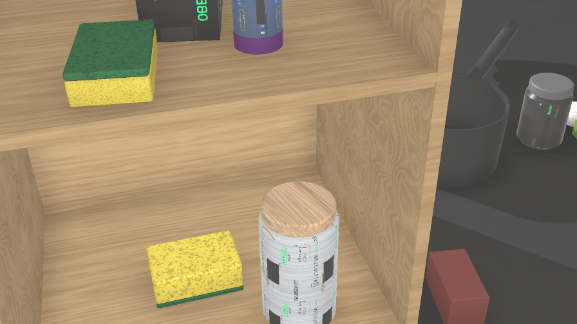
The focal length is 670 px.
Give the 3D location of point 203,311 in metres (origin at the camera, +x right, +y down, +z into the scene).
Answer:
(-0.094, 0.164, 0.740)

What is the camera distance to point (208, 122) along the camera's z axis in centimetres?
87.3

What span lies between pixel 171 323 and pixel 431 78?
1.278 feet

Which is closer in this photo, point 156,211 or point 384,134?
point 384,134

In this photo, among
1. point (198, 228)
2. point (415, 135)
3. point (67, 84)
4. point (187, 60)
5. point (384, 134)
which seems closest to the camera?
point (67, 84)

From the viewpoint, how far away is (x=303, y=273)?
0.654m

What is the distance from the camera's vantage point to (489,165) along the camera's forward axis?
94.5cm

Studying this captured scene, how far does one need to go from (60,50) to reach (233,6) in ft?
0.509

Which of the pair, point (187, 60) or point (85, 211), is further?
point (85, 211)

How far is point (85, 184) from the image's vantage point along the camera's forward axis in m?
0.875

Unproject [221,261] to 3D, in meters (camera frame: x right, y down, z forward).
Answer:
(-0.075, 0.111, 0.748)

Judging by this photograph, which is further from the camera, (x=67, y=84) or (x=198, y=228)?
(x=198, y=228)

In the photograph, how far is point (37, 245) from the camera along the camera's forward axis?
0.788 metres

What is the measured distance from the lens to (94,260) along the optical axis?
810 millimetres

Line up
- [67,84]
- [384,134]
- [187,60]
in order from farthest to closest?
[384,134]
[187,60]
[67,84]

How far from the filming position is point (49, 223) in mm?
869

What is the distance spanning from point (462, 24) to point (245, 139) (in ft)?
2.320

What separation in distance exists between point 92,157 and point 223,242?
8.53 inches

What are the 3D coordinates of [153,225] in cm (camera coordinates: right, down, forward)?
(-17.3, 8.1, 86.3)

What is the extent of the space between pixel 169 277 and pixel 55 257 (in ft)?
0.576

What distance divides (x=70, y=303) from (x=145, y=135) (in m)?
0.228

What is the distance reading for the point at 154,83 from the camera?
52.6 cm

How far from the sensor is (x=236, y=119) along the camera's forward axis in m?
0.882
